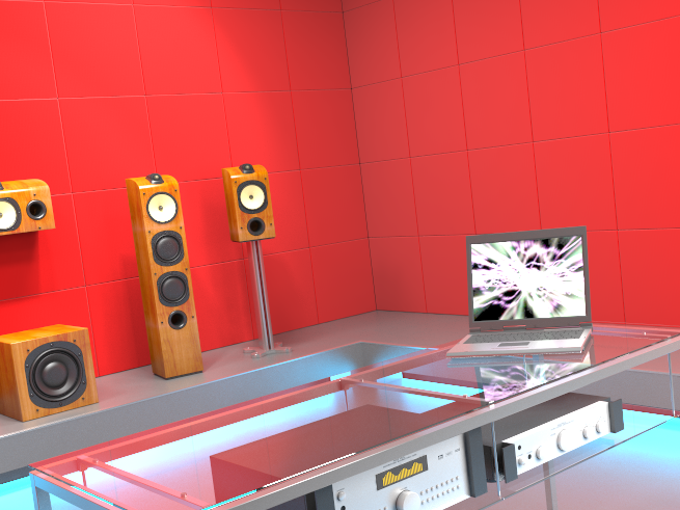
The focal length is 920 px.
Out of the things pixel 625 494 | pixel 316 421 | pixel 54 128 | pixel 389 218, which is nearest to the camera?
pixel 316 421

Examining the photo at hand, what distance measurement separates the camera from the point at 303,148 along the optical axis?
5.92 metres

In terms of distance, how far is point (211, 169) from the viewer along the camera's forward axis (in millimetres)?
5499

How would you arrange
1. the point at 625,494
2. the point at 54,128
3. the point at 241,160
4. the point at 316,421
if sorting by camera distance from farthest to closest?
the point at 241,160
the point at 54,128
the point at 625,494
the point at 316,421

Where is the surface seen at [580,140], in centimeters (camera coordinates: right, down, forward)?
(126, -60, 478)

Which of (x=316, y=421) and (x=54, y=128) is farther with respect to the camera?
(x=54, y=128)

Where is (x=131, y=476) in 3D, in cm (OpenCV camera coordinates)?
(-37, 40, 167)

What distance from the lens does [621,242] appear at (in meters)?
4.67

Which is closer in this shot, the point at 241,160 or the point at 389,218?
the point at 241,160

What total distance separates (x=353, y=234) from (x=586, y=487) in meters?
3.22

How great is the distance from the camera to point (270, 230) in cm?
507

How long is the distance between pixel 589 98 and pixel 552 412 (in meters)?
2.92

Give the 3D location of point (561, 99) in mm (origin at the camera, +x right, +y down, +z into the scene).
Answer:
(1172, -826, 4839)

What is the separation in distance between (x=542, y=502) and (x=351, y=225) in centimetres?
327

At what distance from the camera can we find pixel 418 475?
5.89 ft

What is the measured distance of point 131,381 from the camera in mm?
4829

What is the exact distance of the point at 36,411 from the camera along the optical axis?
4.23m

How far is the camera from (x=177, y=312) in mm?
4763

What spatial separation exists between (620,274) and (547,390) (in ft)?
9.55

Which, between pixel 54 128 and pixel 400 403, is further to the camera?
pixel 54 128

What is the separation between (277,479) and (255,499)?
2.2 inches

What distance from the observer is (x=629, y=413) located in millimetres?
2377

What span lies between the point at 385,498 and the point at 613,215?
10.8 ft
